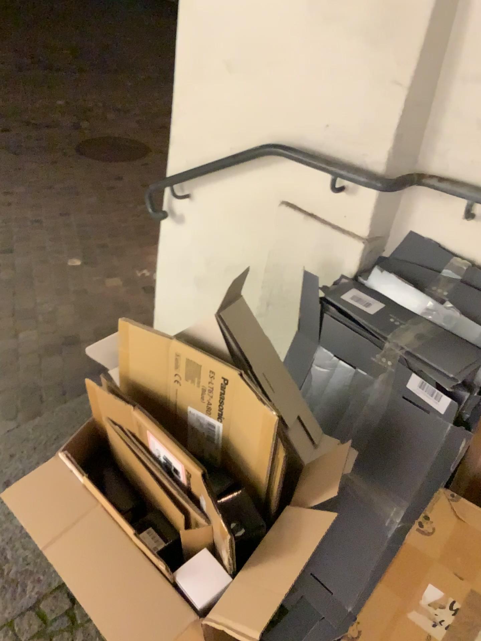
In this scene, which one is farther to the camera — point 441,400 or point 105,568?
point 441,400

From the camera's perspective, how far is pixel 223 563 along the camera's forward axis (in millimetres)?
888

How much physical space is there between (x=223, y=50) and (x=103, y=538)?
143 cm

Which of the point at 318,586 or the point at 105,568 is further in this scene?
the point at 318,586

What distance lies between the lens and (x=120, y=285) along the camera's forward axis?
3311 millimetres

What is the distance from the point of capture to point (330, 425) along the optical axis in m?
1.35

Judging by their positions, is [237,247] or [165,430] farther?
[237,247]

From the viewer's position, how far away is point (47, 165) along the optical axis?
488 centimetres

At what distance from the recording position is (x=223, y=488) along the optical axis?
959 mm

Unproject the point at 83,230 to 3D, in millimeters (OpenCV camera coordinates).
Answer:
(-1135, -603, 3861)

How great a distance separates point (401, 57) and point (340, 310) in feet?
1.99

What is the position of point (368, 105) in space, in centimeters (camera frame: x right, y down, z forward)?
(32, -52, 133)

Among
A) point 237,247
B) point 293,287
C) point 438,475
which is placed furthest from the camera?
point 237,247

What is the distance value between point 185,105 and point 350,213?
76 cm

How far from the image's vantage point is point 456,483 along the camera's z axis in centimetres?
104

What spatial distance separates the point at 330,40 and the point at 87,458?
1.18 m

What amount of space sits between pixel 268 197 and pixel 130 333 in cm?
75

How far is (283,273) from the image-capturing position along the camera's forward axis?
5.55ft

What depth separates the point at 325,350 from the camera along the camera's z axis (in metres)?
1.41

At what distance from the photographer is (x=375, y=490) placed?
1258 mm

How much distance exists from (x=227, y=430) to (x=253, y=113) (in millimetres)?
1022

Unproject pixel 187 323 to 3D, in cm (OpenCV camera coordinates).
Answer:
(-21, 4, 216)

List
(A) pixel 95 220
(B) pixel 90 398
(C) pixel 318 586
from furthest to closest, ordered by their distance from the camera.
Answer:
(A) pixel 95 220
(C) pixel 318 586
(B) pixel 90 398
